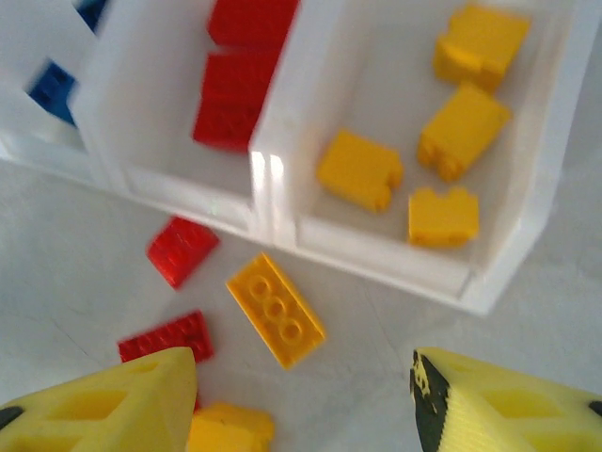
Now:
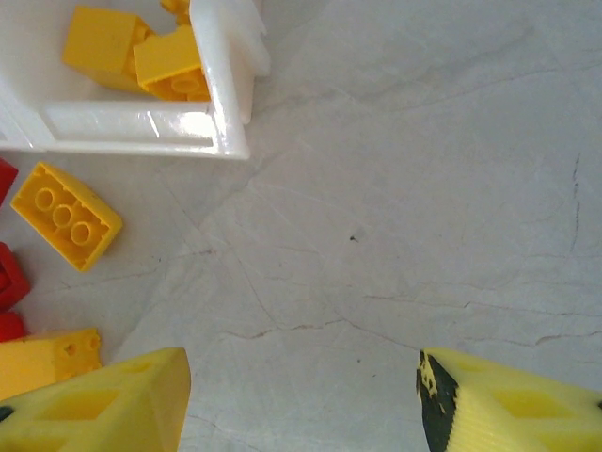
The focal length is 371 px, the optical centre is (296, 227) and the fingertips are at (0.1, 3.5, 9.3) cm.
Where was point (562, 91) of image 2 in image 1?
out of view
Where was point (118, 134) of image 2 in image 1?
[361, 259]
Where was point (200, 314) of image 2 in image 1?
[382, 434]
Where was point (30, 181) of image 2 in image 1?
[249, 267]
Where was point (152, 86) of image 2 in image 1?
[414, 232]
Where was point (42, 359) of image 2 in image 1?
[238, 446]
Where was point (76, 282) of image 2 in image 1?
[258, 362]
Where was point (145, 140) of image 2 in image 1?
[384, 272]
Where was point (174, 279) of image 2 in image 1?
[360, 391]
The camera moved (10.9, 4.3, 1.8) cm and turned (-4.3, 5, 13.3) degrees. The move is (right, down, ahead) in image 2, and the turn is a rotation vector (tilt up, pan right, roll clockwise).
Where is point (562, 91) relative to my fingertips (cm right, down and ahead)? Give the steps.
Same point in image 1: out of view, so can't triangulate
Estimated depth ≈ 17.7 cm
Right of the camera ≈ 12.9 cm
Down from the camera ≈ -6.6 cm
Offset = (right, down, depth) - fingertips = (12.9, -6.6, 17.7) - (0.1, 3.5, 9.3) = (12.8, -10.1, 8.4) cm
Would the fingertips close on that exact spot? no
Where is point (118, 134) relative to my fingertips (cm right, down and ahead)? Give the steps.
Same point in image 1: (361, 259)
Lens distortion: small
With the camera's turn undone = (361, 259) rotated by (4.3, -5, -13.3) degrees = (331, 219)
Disparity in x = 331 - 118 = 213 px
Pixels from centre = 331 - 296 = 35 px
Depth = (focal length · move right - pixels from centre · move ahead) / disparity = (371 · 10.9 - 35 · 1.8) / 213 = (4043.9 - 63) / 213 = 3980.9 / 213 = 18.7 cm
Right of the camera = (x - centre x) · depth / focal length = (118 - 296) · 18.7 / 371 = -9.0 cm
Down from the camera = (y - centre y) · depth / focal length = (134 - 227) · 18.7 / 371 = -4.7 cm
Offset = (right, down, depth) - fingertips = (-9.0, -4.7, 18.7) - (0.1, 3.5, 9.3) = (-9.1, -8.2, 9.4) cm
Would the fingertips close on that exact spot? no
